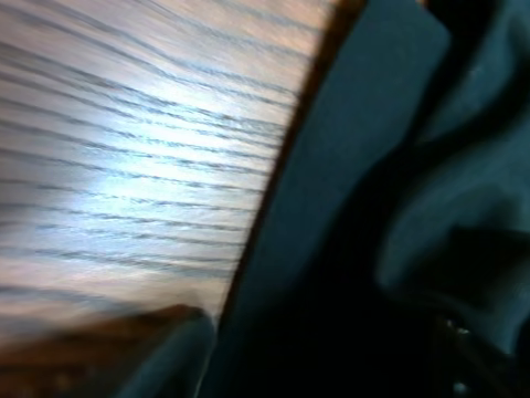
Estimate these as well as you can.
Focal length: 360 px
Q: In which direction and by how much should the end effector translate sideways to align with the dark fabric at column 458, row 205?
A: 5.7 centimeters right
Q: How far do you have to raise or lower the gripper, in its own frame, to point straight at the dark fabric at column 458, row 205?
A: 0.6 centimeters up
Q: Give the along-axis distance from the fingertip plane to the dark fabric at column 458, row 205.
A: 5.9 centimeters
